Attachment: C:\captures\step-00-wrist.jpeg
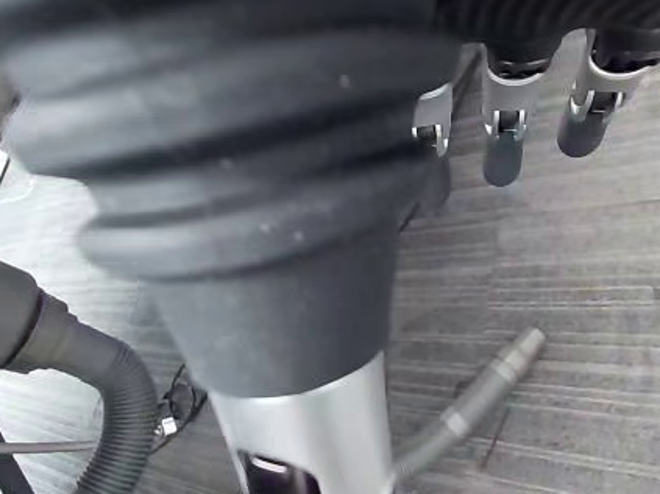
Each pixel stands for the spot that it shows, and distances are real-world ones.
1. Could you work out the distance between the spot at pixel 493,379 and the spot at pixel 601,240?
9.4 inches
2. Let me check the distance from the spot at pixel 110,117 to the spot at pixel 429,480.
25.0 inches
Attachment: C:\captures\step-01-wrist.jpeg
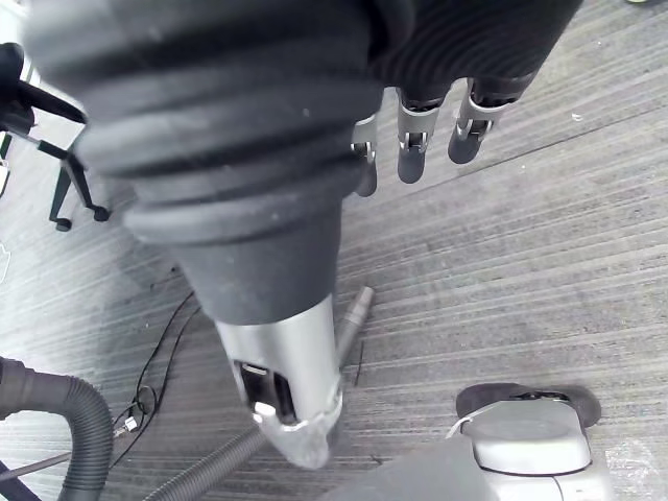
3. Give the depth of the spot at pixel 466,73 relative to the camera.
3.1 inches
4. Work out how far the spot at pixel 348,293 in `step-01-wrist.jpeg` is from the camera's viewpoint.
26.3 inches
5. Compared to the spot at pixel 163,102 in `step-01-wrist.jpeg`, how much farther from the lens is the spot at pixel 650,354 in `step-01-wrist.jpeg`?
15.7 inches
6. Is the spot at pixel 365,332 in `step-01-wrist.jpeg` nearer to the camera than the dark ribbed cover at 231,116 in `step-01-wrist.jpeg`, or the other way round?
The dark ribbed cover at 231,116 in `step-01-wrist.jpeg`
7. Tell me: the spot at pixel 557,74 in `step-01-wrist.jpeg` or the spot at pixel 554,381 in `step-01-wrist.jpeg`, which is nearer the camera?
The spot at pixel 554,381 in `step-01-wrist.jpeg`
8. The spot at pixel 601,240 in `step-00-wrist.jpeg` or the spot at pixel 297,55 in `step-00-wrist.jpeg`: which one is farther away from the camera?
The spot at pixel 601,240 in `step-00-wrist.jpeg`
